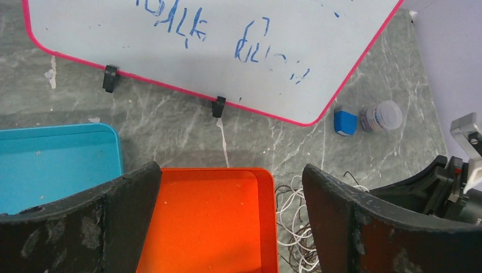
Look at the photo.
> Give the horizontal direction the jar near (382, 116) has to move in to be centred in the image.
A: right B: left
B
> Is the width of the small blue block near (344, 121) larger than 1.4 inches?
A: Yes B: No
A
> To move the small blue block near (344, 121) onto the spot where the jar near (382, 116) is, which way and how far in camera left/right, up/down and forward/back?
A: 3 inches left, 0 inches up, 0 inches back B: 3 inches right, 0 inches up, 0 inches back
B
